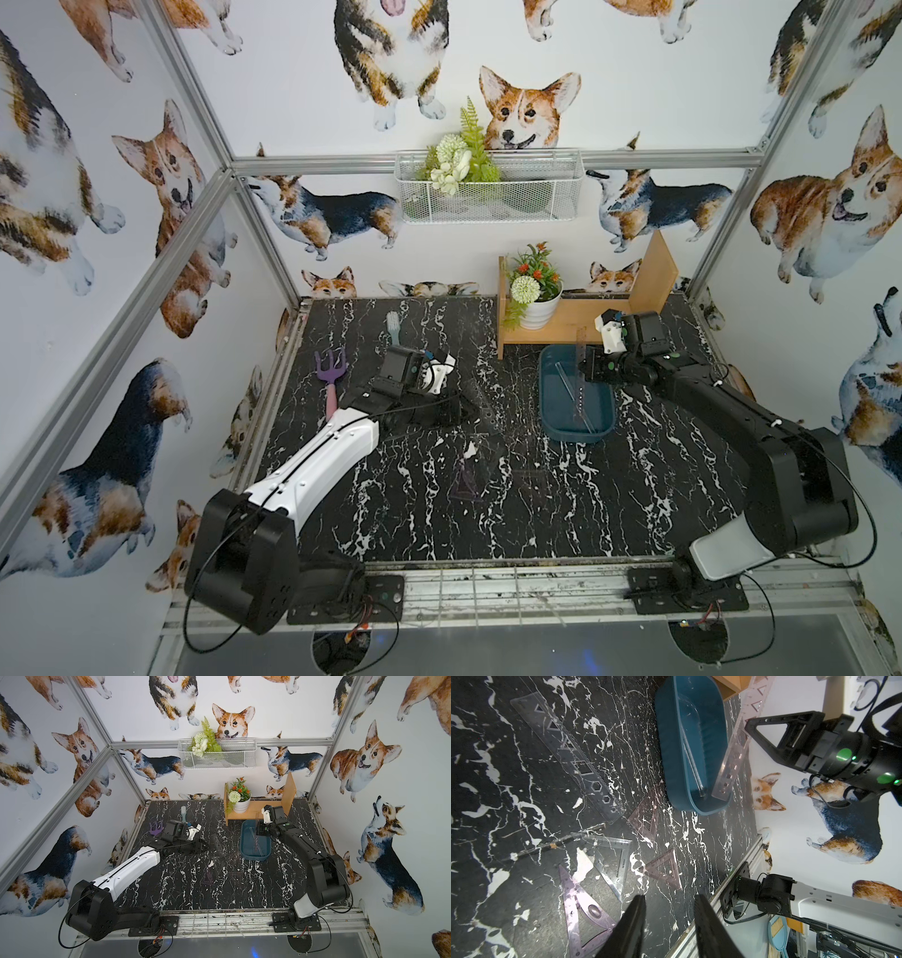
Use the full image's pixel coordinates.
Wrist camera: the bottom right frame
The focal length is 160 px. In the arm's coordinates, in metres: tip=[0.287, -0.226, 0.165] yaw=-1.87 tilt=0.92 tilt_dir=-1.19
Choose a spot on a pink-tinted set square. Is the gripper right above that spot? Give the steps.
Pink-tinted set square: pixel (636, 820)
Spot straight below the gripper: (586, 861)
Gap right in the picture ≈ 0.073 m
Gap up in the picture ≈ 0.050 m
Picture right, in the arm's axes = (cos(yaw), sin(yaw)) = (cos(-1.87), sin(-1.87)) = (-0.295, -0.956)
Picture up, in the arm's axes = (-sin(yaw), cos(yaw)) = (0.956, -0.295)
Move = gap right × picture right + gap up × picture up = 0.073 × (-0.295, -0.956) + 0.050 × (0.956, -0.295) = (0.026, -0.085) m
Goal = tip + move = (0.287, -0.226) + (0.026, -0.085) = (0.313, -0.311) m
Distance to move = √(0.026² + (-0.085)²) = 0.089 m
Lined up (within 0.02 m)? 0.089 ≥ 0.02, so no
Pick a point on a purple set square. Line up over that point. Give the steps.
Purple set square: pixel (573, 907)
Spot straight below the gripper: (586, 861)
Gap right in the picture ≈ -0.013 m
Gap up in the picture ≈ -0.050 m
Picture right, in the arm's axes = (cos(yaw), sin(yaw)) = (cos(-1.87), sin(-1.87)) = (-0.295, -0.956)
Picture up, in the arm's axes = (-sin(yaw), cos(yaw)) = (0.956, -0.295)
Move = gap right × picture right + gap up × picture up = -0.013 × (-0.295, -0.956) + (-0.050) × (0.956, -0.295) = (-0.044, 0.027) m
Goal = tip + move = (0.287, -0.226) + (-0.044, 0.027) = (0.243, -0.199) m
Distance to move = √((-0.044)² + 0.027²) = 0.052 m
Lined up before moving (within 0.02 m)? 0.052 ≥ 0.02, so no
